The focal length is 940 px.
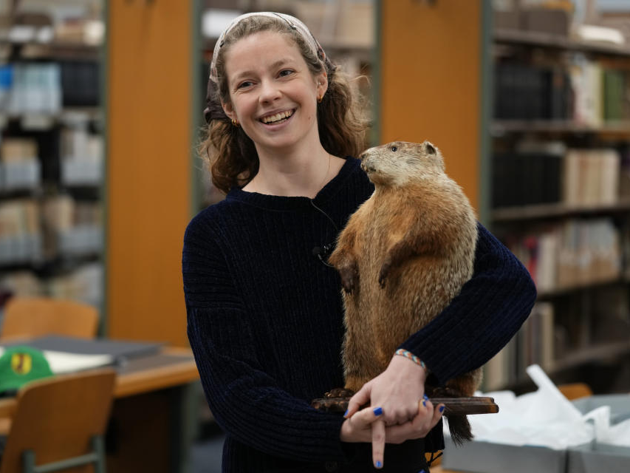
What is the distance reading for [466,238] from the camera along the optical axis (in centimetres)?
113

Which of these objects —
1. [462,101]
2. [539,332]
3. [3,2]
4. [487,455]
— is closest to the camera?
[487,455]

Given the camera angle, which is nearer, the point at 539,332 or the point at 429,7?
the point at 429,7

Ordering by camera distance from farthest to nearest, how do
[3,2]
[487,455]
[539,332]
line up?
[3,2] → [539,332] → [487,455]

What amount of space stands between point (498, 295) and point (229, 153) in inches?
20.2

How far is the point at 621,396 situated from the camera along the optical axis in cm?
209

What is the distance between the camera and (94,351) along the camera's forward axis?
129 inches

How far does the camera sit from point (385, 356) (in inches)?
44.9

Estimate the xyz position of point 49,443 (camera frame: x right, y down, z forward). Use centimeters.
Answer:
(-76, 59, 268)

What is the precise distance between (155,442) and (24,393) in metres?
0.93

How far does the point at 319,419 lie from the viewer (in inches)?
46.8

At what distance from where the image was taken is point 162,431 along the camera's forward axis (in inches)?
132

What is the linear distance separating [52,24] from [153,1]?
1.55 metres

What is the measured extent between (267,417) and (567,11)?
4.67m

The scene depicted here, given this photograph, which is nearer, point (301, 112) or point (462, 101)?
point (301, 112)

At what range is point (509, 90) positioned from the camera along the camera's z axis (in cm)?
505

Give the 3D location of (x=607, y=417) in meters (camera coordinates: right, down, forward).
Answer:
(0.56, 0.35, 1.81)

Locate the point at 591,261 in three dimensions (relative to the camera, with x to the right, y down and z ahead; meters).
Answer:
(1.67, 0.15, 5.66)

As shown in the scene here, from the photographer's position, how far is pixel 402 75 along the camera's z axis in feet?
15.0

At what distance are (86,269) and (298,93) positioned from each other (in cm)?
509

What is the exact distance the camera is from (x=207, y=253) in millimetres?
1313

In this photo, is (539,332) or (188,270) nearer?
(188,270)

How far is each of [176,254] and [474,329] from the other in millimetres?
3657
